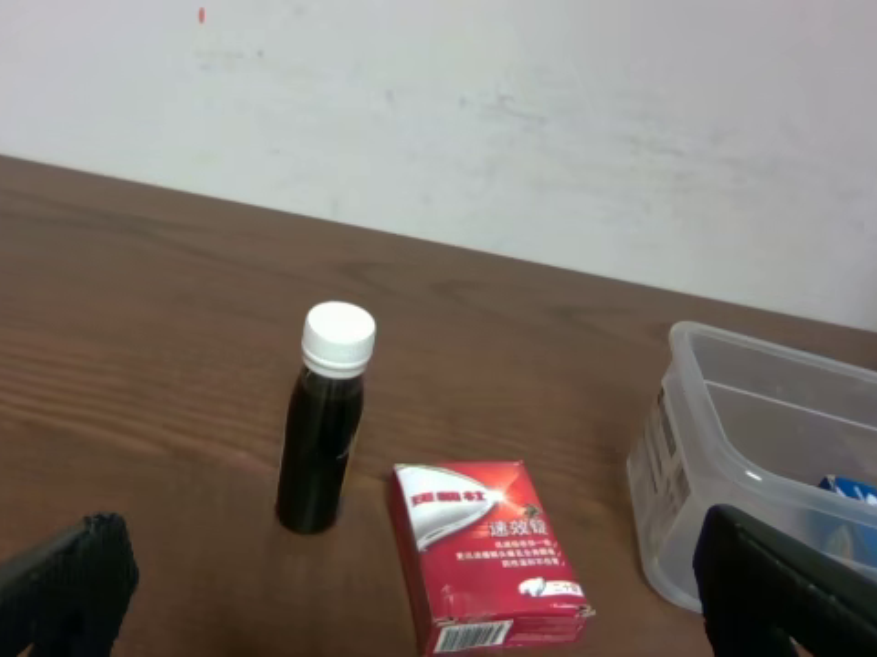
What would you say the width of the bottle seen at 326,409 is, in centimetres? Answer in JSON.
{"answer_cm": 2.9}
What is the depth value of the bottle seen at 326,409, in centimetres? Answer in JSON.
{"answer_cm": 25.0}
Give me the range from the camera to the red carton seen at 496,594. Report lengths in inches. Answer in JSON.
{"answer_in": 9.6}
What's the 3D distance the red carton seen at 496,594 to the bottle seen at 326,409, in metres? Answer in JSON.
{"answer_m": 0.104}
